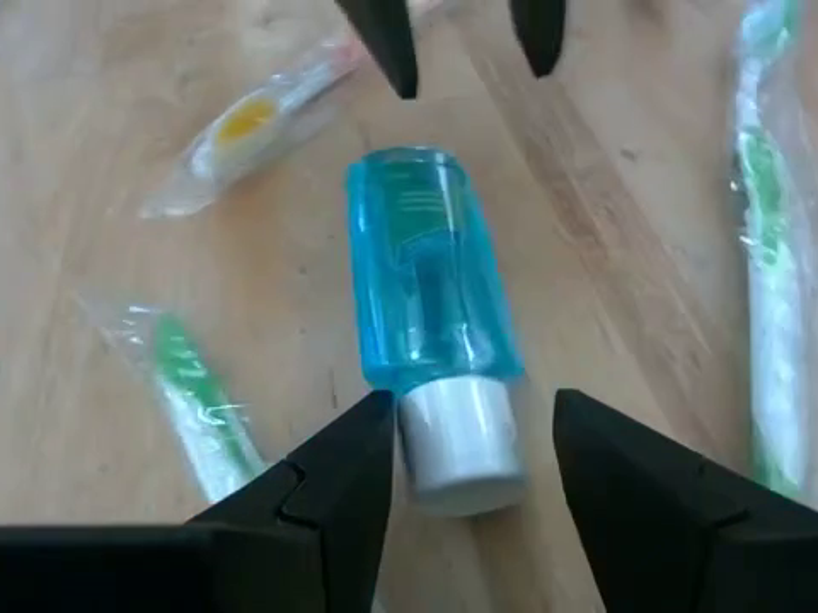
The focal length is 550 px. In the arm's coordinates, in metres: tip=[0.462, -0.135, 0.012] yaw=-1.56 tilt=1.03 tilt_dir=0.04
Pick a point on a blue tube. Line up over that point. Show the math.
Blue tube: pixel (428, 307)
Where the gripper would land: (471, 408)
Gap right in the picture ≈ -0.008 m
Gap up in the picture ≈ 0.019 m
Picture right, in the arm's axes = (cos(yaw), sin(yaw)) = (cos(-1.56), sin(-1.56)) = (0.011, -1.000)
Picture up, in the arm's axes = (-sin(yaw), cos(yaw)) = (1.000, 0.011)
Move = gap right * picture right + gap up * picture up = -0.008 * (0.011, -1.000) + 0.019 * (1.000, 0.011) = (0.019, 0.008) m
New position = tip + move = (0.462, -0.135) + (0.019, 0.008) = (0.481, -0.127) m
Length of the move = sqrt(0.019^2 + 0.008^2) = 0.021 m
Already lined up (within 0.02 m)? 0.021 >= 0.02, so no
